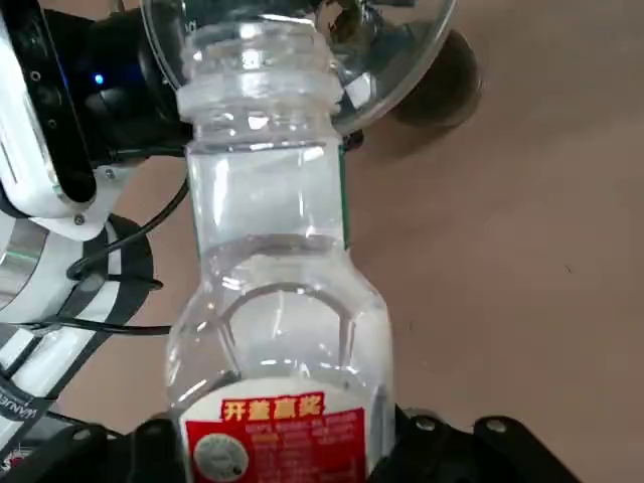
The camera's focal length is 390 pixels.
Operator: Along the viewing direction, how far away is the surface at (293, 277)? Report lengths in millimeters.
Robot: about 108 millimeters
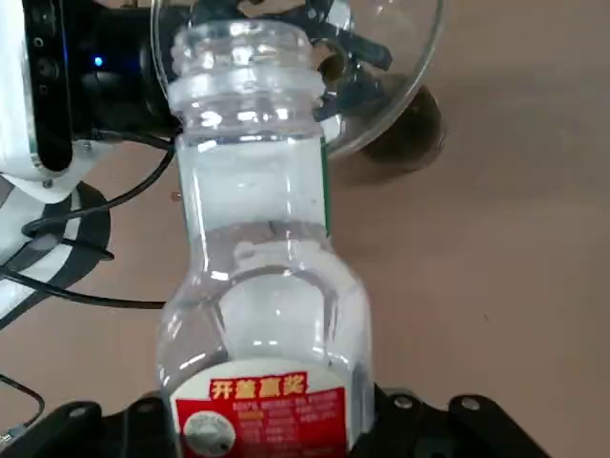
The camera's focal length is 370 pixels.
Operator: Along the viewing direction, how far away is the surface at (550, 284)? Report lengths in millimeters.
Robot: about 436 millimeters
